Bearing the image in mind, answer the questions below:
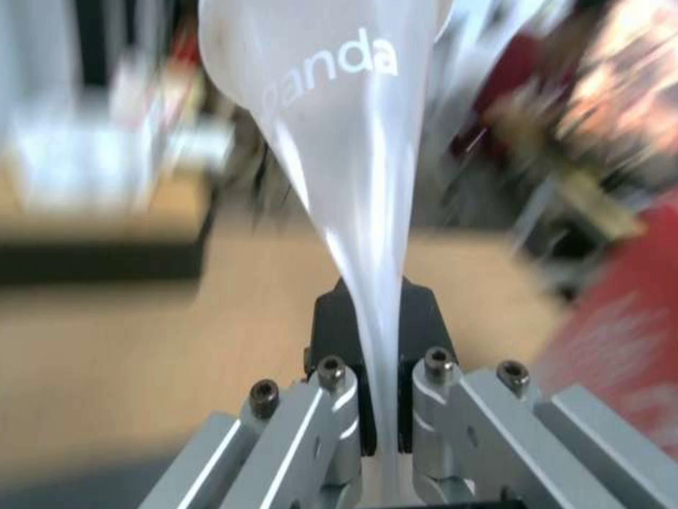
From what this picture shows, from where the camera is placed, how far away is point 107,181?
1.158 feet

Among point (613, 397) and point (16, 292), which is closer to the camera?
point (613, 397)

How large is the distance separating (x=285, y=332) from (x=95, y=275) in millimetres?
212

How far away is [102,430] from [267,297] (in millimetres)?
204

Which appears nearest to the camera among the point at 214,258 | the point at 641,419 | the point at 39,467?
the point at 641,419

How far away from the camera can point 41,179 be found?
329 mm

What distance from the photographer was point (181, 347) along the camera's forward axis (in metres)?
0.377

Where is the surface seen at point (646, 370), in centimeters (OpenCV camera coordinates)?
(17.1, 4.9, 19.1)

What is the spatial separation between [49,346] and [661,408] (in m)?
0.481

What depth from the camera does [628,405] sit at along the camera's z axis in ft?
0.648

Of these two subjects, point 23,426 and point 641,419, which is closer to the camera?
point 641,419

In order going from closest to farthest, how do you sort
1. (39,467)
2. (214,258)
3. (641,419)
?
1. (641,419)
2. (39,467)
3. (214,258)

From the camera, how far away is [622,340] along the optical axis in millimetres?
206

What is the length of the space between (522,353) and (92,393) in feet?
1.794

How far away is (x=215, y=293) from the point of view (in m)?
0.433

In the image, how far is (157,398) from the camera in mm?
338

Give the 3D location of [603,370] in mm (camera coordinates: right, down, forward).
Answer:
(166, 55, 214)

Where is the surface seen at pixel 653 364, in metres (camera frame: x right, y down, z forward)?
(0.172, 0.045, 0.188)

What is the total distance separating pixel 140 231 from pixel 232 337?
0.426 ft

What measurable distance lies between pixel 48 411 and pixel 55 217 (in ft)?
0.439

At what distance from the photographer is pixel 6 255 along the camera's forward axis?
1.056 feet

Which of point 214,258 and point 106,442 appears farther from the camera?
point 214,258

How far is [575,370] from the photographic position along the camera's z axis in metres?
0.236
